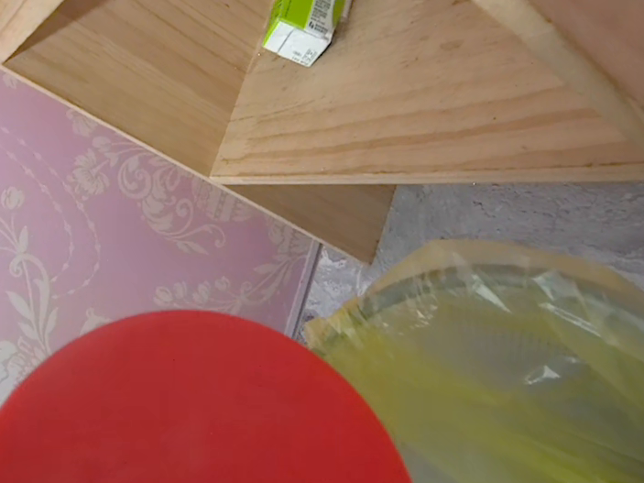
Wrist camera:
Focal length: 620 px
Quick one: depth of the point at (192, 70) in centimetres? Number only.
Answer: 54.1
Does the point at (223, 167) lie beyond 100 cm of the camera? True or false?
Answer: False.
distance camera the point at (505, 21)
Measure in centimetres. Number only.
Answer: 20.3
Find out if the point at (469, 433) is farther than 50 cm from the camera
True or false?
Answer: False.
Can you tell how far the point at (579, 302) is from the camera in centimetres? Number only.
Answer: 20.9
